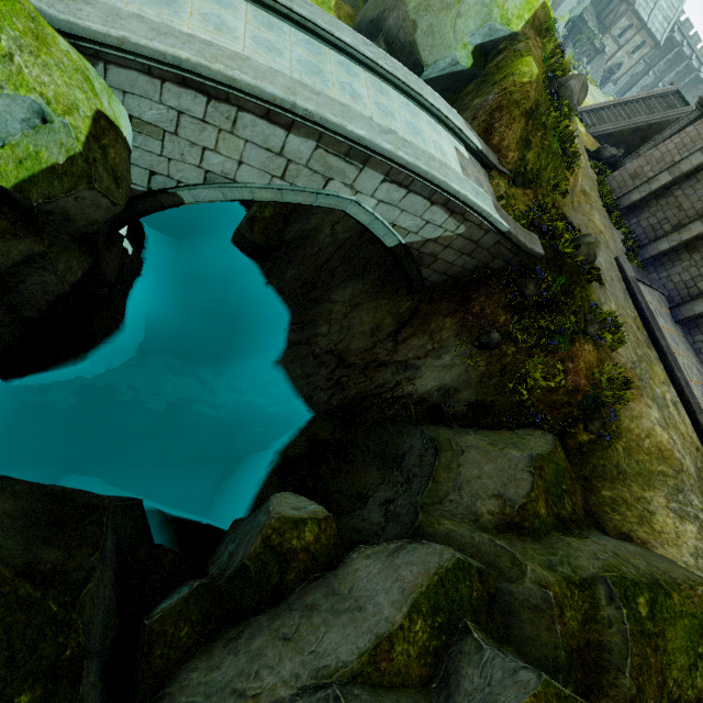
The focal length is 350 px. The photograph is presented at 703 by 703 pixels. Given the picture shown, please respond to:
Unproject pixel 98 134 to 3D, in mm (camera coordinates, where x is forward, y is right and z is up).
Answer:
(5180, -3731, 3197)

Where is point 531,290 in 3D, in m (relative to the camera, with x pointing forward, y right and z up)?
(10.55, 5.39, 1.83)

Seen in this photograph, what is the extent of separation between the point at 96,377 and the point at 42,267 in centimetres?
767

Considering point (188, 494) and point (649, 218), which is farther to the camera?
point (649, 218)

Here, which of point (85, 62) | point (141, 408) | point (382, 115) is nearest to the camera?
point (85, 62)

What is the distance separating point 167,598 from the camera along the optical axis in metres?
6.74

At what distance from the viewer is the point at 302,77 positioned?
6898mm

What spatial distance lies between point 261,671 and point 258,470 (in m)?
6.88

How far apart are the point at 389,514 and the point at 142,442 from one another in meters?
8.71

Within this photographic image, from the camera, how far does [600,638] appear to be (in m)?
5.82

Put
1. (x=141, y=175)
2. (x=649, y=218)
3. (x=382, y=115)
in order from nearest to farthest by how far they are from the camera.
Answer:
(x=141, y=175)
(x=382, y=115)
(x=649, y=218)

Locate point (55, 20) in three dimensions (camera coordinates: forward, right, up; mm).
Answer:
(4680, -3941, 4409)

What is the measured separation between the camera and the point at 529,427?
9.98 meters

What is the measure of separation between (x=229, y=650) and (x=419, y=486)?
208 inches

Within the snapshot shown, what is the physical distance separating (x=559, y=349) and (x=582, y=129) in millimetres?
25518

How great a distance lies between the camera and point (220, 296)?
49.3 ft

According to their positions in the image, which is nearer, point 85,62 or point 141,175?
point 85,62

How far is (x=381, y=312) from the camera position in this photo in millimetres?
12258

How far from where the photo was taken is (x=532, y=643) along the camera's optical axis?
18.6ft

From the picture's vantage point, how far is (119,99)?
574 centimetres

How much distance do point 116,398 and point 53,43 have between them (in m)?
10.2

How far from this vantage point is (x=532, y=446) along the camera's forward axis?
8.98 meters

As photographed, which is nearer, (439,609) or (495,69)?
(439,609)
